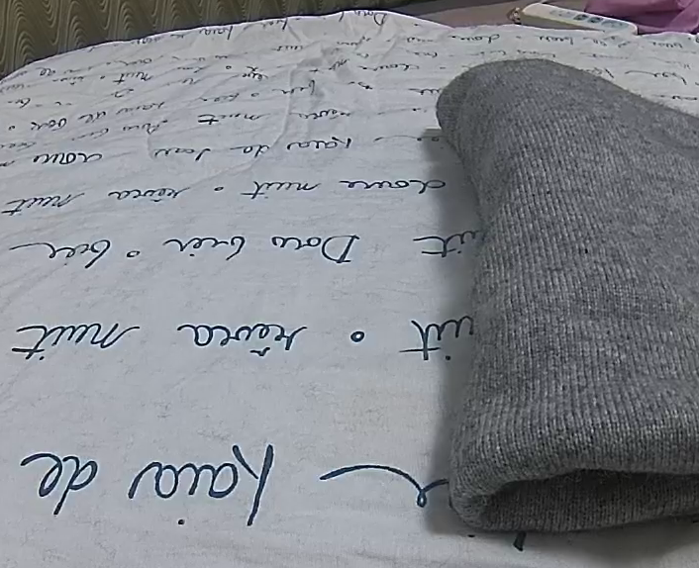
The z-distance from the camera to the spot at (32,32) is 90.3 centimeters.
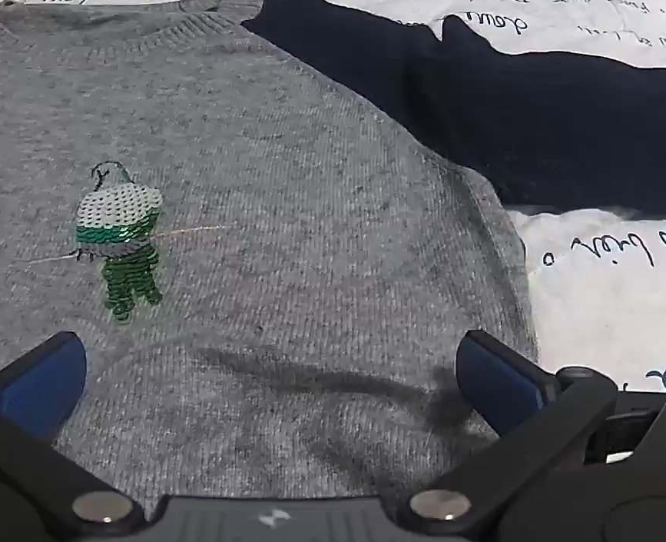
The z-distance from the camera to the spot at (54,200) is 20.9 centimeters.
